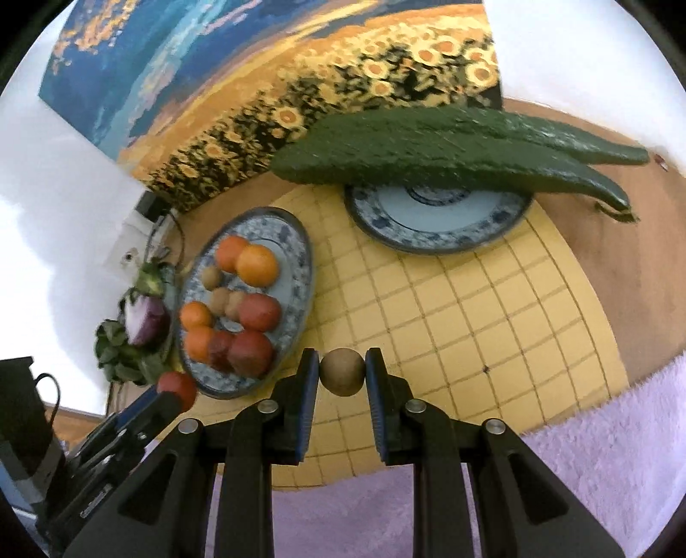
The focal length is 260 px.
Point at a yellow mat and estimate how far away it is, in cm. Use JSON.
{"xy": [471, 326], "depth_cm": 14.2}
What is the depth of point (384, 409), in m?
0.078
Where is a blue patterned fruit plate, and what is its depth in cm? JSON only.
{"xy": [300, 265], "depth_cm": 20.0}
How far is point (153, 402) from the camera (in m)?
0.125
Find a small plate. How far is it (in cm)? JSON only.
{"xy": [437, 223], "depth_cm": 16.9}
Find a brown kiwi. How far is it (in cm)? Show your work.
Pixel: (341, 372)
Edge pixels: (342, 347), (342, 397)
Apparent span = 397 - 347 = 50 px
True span: about 2.4 cm
Distance = focal length * true span / apparent span = 260 * 2.4 / 50 = 12.5 cm
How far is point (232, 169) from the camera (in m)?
0.303
